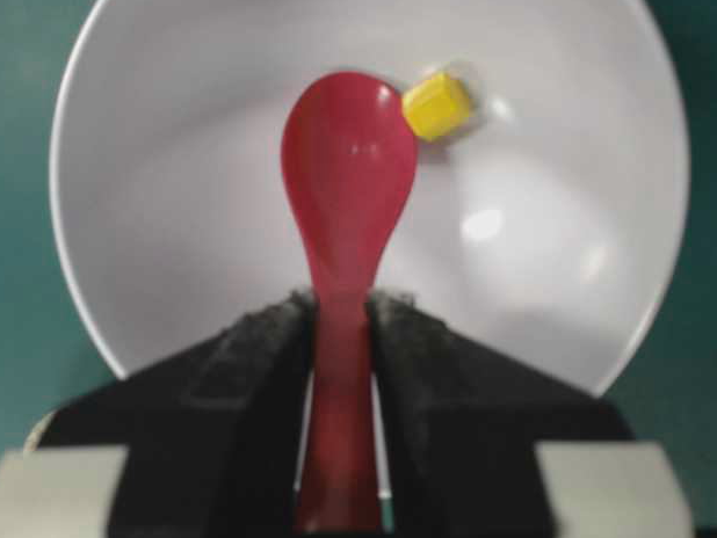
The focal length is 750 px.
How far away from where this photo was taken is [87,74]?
0.629 feet

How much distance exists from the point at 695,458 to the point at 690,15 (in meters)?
0.140

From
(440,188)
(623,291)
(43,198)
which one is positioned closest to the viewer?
(623,291)

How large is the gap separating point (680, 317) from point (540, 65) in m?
0.095

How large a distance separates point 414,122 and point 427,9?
0.105 feet

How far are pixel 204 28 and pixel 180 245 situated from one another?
0.063 m

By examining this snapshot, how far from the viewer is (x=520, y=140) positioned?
0.728ft

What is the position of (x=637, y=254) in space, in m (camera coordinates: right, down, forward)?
(0.068, -0.004, 0.183)

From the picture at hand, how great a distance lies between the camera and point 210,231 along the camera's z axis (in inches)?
9.13

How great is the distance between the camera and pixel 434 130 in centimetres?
21.9

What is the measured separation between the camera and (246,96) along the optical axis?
230mm

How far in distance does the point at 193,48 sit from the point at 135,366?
9.0 cm

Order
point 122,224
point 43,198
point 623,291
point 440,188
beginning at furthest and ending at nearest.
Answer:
point 43,198
point 440,188
point 122,224
point 623,291

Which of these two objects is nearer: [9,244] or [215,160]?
[215,160]

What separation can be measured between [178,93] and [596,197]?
0.394ft

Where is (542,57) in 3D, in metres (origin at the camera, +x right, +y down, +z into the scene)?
(0.050, -0.057, 0.205)

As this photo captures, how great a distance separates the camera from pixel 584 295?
199 millimetres

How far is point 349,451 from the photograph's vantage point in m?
0.144

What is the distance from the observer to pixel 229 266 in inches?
9.20

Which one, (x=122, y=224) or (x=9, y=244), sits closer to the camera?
(x=122, y=224)

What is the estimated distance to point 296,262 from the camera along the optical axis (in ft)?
0.791

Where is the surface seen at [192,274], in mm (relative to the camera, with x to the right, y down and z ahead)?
(-50, 2, 225)

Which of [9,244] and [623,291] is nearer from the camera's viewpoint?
[623,291]
